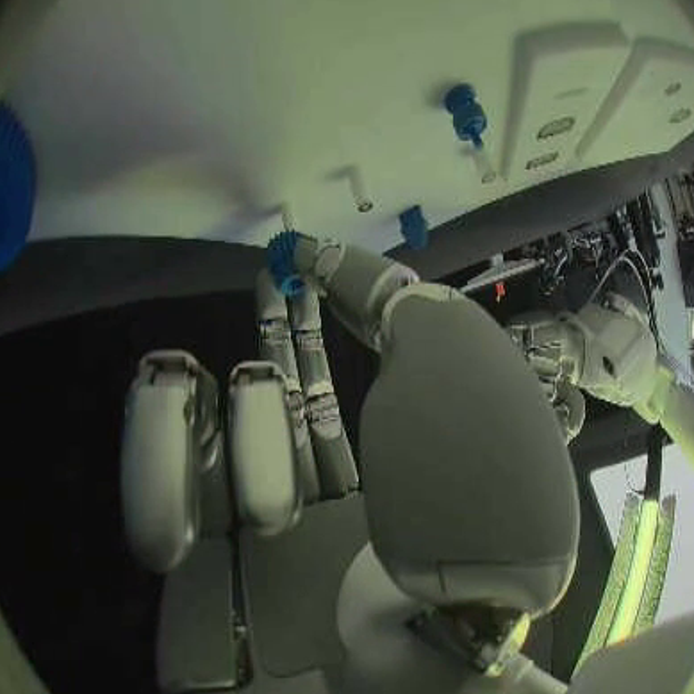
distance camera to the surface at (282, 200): 11.5 cm
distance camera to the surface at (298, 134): 7.9 cm
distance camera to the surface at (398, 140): 9.6 cm
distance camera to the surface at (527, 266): 115.1 cm
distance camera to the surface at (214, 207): 9.7 cm
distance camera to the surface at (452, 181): 14.3 cm
